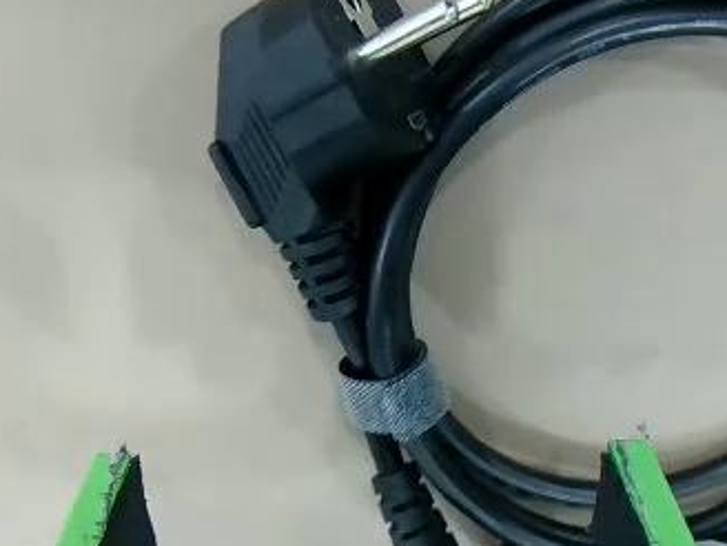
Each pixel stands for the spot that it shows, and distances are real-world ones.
the point at 541,107 / the point at 666,509 distance	8.2 cm
the point at 209,407 → the point at 298,462 length	2.5 cm
the point at 209,407 depth from viewpoint	18.1 cm
the point at 298,462-the point at 666,509 closer to camera	the point at 666,509
